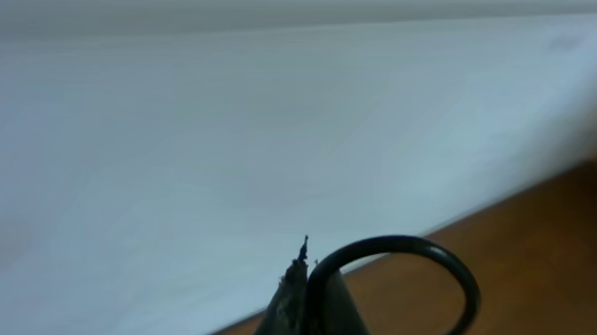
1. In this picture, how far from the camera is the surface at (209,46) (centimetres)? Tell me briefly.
17.2 cm or so.
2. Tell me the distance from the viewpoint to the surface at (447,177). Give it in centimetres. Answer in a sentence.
The camera is 43.8 cm from the surface at (447,177).
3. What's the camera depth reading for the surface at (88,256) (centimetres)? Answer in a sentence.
It's roughly 23.0 cm from the lens.
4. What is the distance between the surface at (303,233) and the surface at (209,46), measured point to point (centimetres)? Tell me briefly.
Around 22.3 cm, point to point.
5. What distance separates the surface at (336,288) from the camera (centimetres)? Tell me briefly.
7.9 cm from the camera.
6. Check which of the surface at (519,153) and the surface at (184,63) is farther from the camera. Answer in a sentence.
The surface at (519,153) sits farther back.
